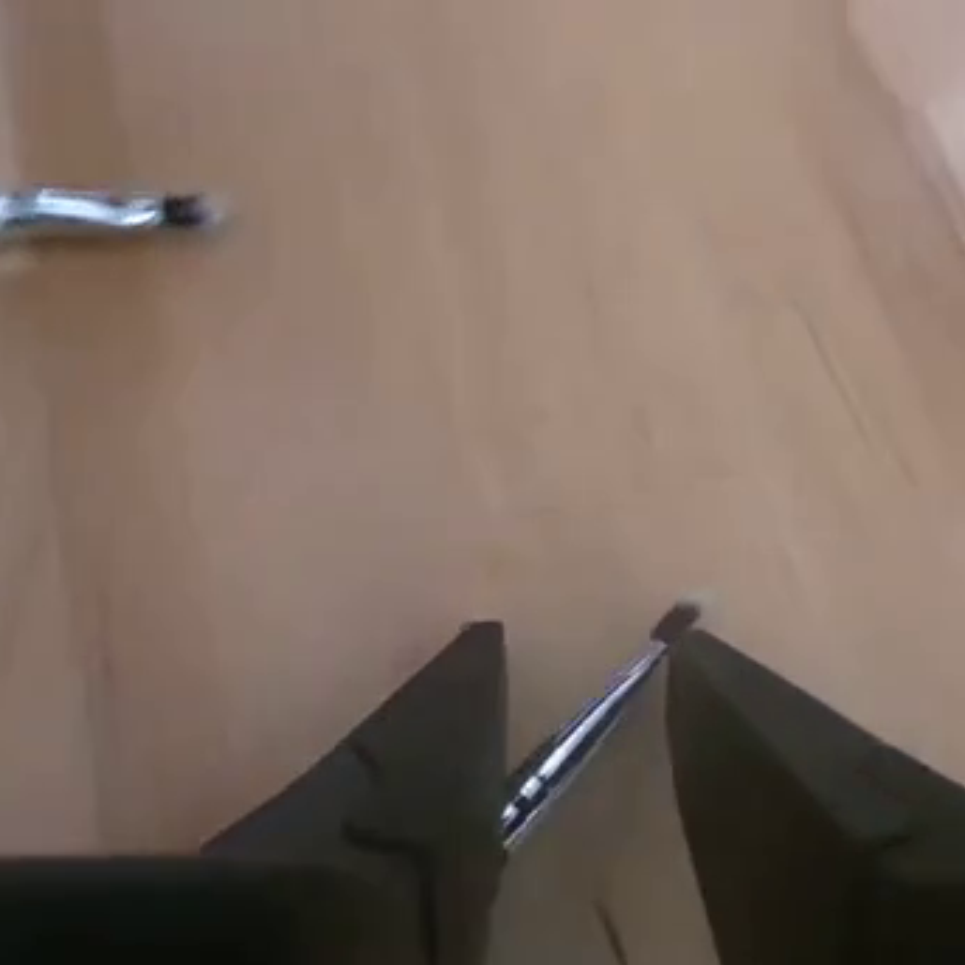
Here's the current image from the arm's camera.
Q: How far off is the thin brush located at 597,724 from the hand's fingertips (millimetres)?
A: 10mm
